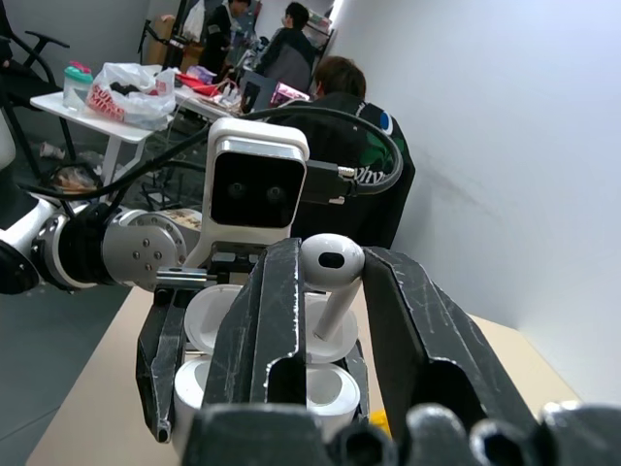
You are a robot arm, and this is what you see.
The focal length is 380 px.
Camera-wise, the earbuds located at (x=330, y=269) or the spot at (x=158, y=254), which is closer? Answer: the earbuds located at (x=330, y=269)
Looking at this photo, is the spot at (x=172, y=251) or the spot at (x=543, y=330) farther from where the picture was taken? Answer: the spot at (x=543, y=330)
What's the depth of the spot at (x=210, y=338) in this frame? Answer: 12.6cm
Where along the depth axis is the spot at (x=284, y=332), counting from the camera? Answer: 6.2cm
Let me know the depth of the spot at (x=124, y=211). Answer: 29.4cm
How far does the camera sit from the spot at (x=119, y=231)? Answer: 27.1cm
